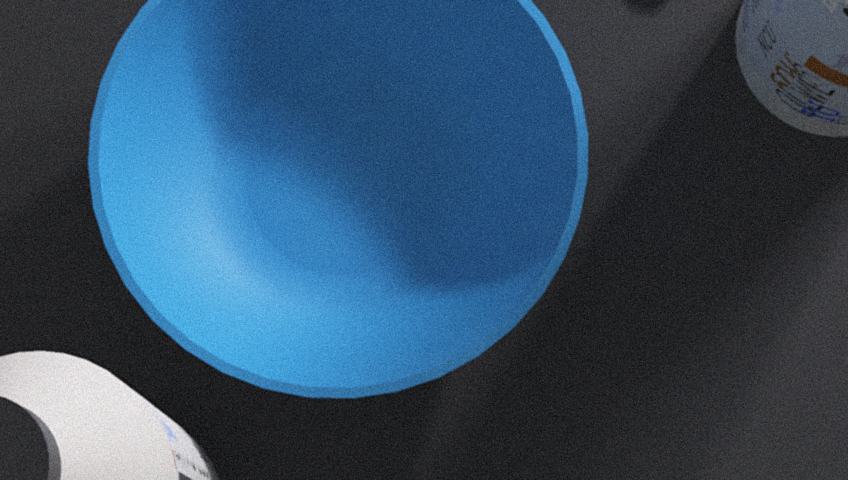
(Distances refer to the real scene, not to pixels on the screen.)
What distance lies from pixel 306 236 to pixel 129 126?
64mm

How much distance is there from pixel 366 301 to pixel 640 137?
0.102 meters

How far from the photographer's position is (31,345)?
561 millimetres

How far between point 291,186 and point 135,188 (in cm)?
5.1

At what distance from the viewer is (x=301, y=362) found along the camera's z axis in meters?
0.535

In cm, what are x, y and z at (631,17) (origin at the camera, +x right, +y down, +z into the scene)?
(6.7, -7.2, 58.3)

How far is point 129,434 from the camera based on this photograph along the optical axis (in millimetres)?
419

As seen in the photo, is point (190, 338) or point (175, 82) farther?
point (175, 82)

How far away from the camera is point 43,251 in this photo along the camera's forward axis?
0.567 m

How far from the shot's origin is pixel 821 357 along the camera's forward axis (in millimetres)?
561

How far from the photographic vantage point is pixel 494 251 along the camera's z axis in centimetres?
55.2

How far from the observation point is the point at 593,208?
57.0 cm

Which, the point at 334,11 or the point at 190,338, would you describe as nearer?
the point at 190,338

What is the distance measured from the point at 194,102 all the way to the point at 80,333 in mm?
80

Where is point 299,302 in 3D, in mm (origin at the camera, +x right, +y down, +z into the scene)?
(-38, 19, 558)

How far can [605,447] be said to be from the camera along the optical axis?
0.555 metres
